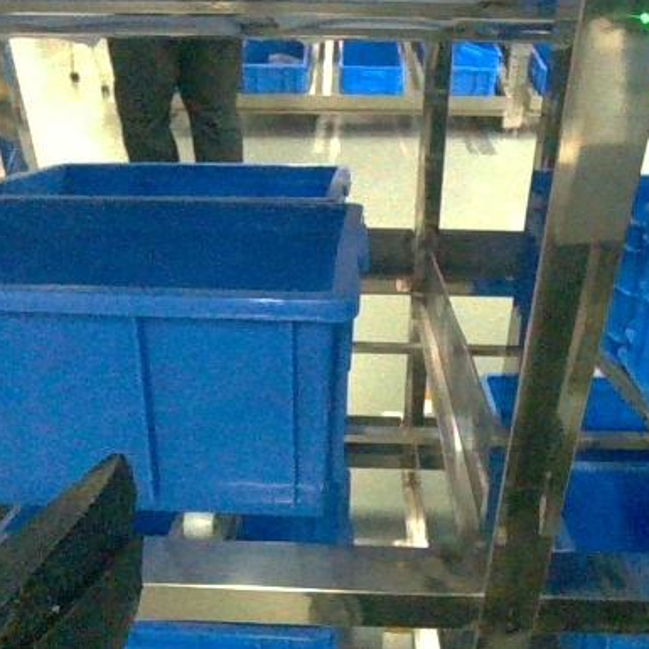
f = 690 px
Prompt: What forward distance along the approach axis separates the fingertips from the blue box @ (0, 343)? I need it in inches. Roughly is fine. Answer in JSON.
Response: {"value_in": 12}

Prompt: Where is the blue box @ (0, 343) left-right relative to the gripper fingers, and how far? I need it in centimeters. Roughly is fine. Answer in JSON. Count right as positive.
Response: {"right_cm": -24}

